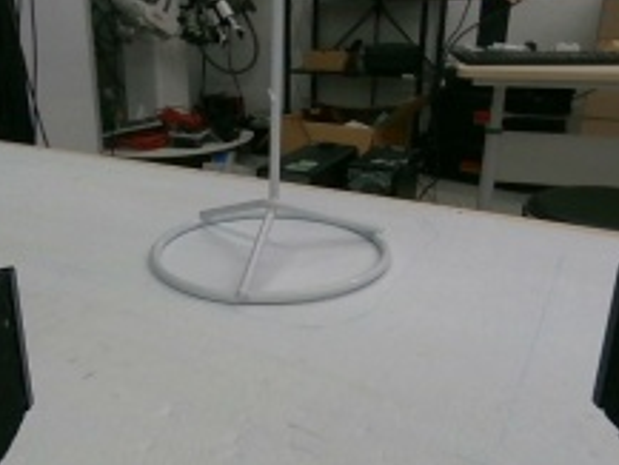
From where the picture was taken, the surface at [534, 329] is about 0.9 ft away.
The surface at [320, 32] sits 11.3 ft from the camera.
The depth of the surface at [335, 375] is 0.8 ft.
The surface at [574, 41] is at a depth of 9.1 ft.
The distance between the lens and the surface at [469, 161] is 9.5 ft.
